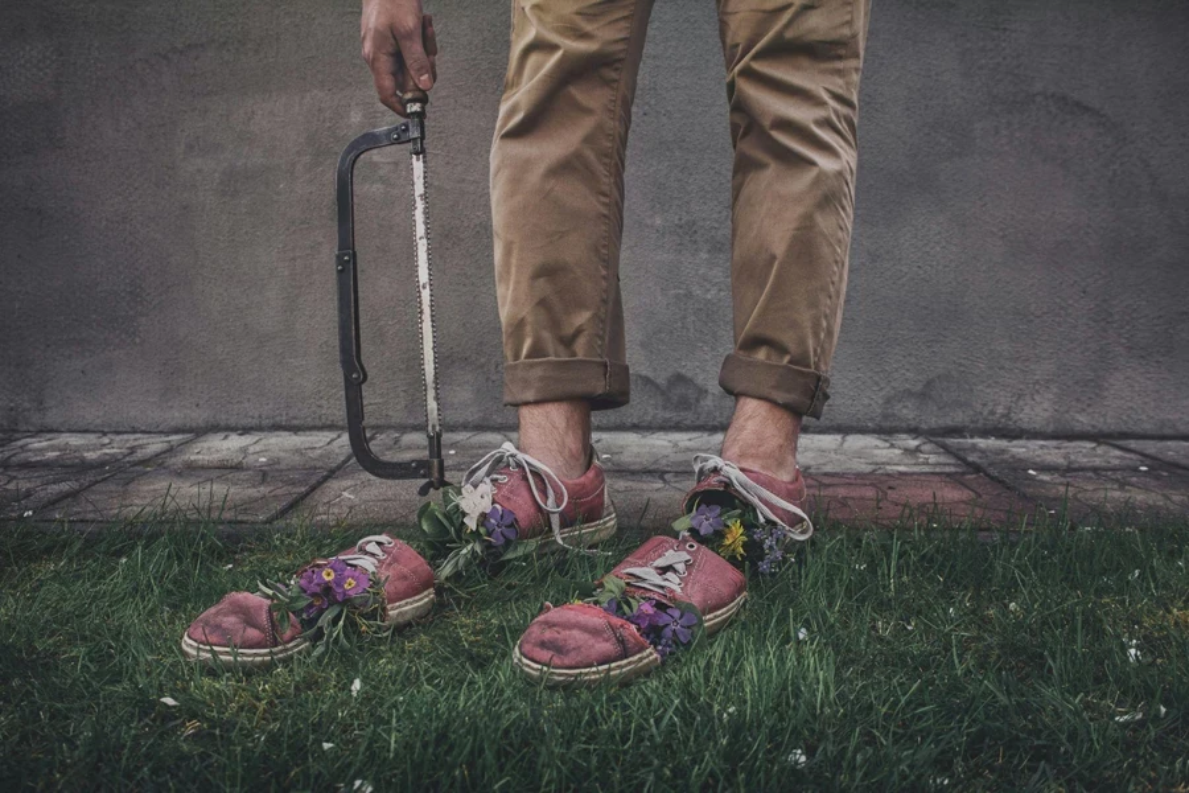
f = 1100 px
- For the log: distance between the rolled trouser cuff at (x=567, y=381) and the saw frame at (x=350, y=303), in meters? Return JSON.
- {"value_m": 0.274}
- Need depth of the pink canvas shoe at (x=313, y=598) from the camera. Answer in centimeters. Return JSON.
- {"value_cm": 101.3}
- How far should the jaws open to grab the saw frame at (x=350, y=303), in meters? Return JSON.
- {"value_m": 0.103}
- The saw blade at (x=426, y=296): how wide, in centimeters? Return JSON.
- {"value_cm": 1.5}
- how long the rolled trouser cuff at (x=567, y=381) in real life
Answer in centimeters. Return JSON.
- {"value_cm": 13.4}
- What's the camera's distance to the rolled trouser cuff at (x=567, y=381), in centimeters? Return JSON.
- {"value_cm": 118.1}
